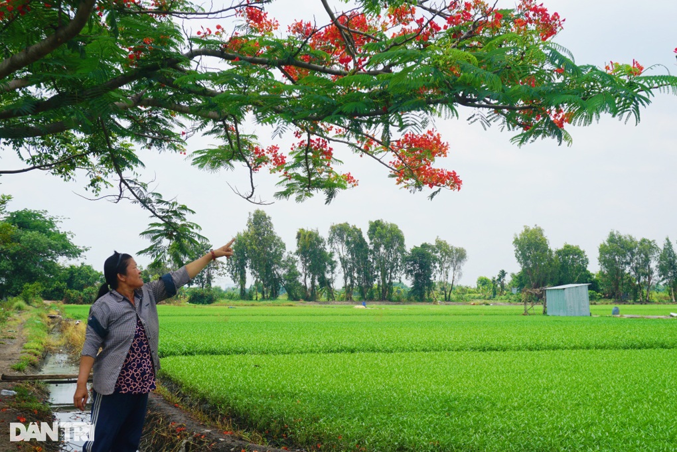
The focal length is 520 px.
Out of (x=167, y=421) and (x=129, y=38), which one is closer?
(x=129, y=38)

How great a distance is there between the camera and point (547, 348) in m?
15.3

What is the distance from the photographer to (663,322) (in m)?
24.5

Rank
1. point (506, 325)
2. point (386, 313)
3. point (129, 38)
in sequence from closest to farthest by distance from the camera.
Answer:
1. point (129, 38)
2. point (506, 325)
3. point (386, 313)

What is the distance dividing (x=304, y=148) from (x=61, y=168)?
6.73 metres

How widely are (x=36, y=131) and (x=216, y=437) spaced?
4404mm

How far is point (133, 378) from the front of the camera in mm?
3574

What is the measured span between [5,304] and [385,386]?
28132 millimetres

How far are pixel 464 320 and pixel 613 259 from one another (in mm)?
60806

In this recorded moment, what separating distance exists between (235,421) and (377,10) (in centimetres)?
563

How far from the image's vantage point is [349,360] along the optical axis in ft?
40.1

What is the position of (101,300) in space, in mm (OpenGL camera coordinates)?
(-1678, -527, -3654)

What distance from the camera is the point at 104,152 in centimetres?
920

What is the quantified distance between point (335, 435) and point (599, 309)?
47.1m

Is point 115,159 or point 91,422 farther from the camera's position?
point 115,159

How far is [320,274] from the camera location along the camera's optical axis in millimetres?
69312

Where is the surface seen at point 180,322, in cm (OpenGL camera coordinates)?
(-777, -478, -2541)

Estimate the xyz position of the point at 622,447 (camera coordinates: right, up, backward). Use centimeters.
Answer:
(298, -232, -540)

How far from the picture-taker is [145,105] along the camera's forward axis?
6.68 metres

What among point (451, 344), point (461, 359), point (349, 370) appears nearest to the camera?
point (349, 370)

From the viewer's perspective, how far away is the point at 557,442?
5.51 metres

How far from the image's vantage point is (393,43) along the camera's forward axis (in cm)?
623

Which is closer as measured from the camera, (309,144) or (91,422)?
(91,422)
